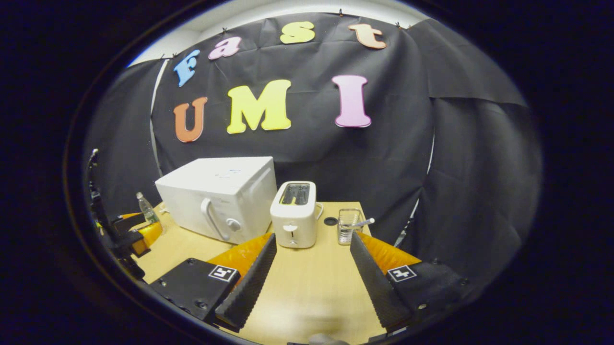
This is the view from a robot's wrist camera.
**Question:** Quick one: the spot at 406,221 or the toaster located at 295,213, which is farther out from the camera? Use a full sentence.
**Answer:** Comparing the toaster located at 295,213 with the spot at 406,221, the object at greater depth is the spot at 406,221.

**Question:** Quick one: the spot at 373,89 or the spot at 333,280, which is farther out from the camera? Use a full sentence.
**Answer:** Comparing the spot at 333,280 with the spot at 373,89, the object at greater depth is the spot at 373,89.

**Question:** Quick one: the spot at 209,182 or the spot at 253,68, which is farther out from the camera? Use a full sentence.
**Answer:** Comparing the spot at 253,68 with the spot at 209,182, the object at greater depth is the spot at 253,68.

